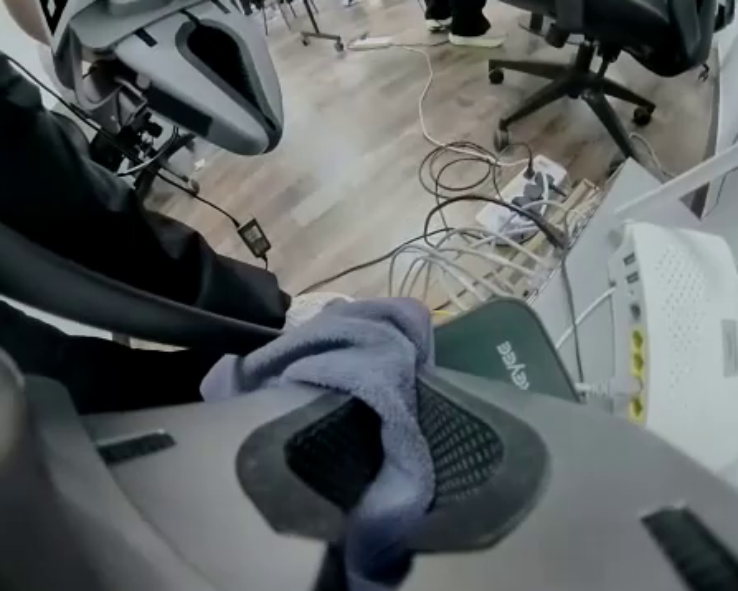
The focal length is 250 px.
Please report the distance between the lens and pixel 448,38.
0.830 m.
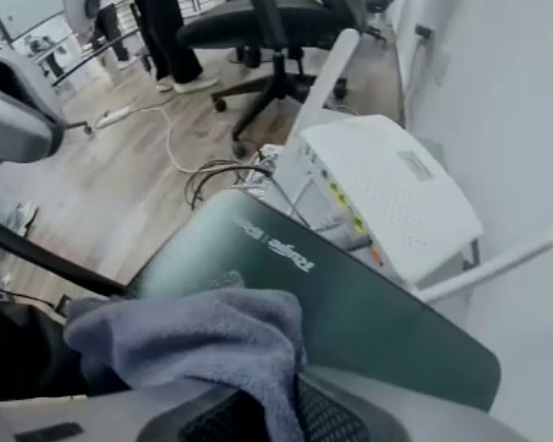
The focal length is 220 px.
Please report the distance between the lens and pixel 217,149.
0.899 m.
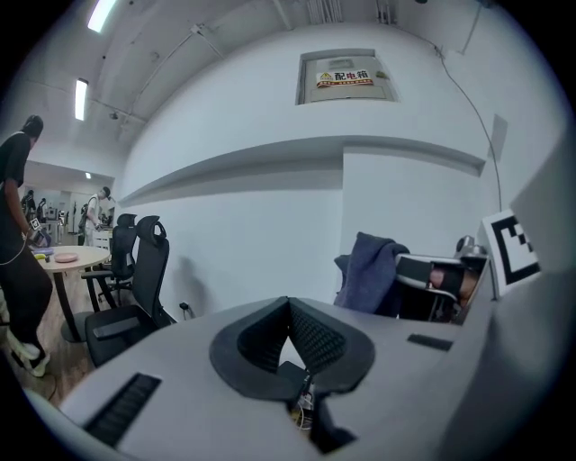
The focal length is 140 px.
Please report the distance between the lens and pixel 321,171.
0.596 m.
